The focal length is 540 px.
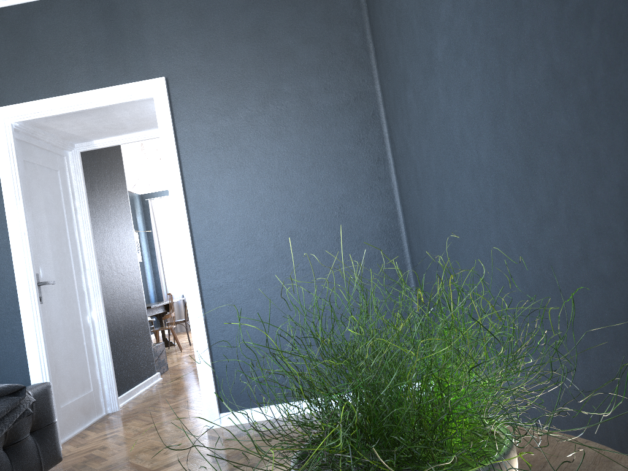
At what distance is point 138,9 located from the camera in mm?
3573

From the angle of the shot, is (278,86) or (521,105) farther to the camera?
(278,86)

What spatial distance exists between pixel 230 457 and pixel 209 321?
3.08 feet

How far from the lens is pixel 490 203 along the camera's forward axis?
1548mm

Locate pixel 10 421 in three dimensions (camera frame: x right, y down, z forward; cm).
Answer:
(-125, 73, 224)

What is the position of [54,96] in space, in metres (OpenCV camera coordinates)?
(-1.71, -0.97, 3.58)

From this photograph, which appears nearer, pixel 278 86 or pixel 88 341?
pixel 278 86

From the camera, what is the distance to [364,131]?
3481 millimetres

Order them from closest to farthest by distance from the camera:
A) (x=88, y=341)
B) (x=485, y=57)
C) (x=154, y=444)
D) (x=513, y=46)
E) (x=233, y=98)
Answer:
(x=513, y=46), (x=485, y=57), (x=154, y=444), (x=233, y=98), (x=88, y=341)

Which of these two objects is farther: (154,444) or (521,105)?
(154,444)

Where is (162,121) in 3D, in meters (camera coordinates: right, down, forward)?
(-0.98, -0.79, 3.51)

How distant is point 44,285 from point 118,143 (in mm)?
1347

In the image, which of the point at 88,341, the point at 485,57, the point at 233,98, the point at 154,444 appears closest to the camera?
the point at 485,57

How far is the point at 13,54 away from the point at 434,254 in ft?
10.0

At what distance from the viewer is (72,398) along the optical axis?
3.95 m

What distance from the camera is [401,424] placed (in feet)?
1.73

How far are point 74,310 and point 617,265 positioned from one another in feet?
13.4

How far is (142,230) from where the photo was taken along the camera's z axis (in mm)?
11129

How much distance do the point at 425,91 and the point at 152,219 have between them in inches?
382

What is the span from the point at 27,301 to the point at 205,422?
1.39 meters

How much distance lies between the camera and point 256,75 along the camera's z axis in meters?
3.52

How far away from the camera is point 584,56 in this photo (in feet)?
2.93

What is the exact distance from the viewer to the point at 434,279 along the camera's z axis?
2704 millimetres
